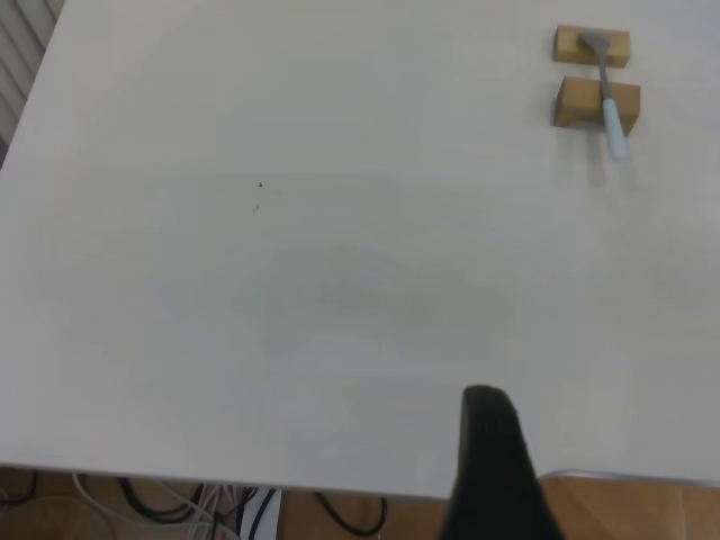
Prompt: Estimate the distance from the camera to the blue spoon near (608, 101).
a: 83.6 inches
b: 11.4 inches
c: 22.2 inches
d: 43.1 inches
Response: c: 22.2 inches

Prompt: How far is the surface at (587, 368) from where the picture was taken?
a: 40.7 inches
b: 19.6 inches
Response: b: 19.6 inches

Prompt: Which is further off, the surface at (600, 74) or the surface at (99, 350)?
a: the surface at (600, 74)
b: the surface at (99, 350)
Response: a: the surface at (600, 74)

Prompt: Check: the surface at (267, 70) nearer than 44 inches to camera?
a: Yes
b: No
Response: a: Yes

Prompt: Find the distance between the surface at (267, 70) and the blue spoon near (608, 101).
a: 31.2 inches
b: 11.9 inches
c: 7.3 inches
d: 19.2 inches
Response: b: 11.9 inches

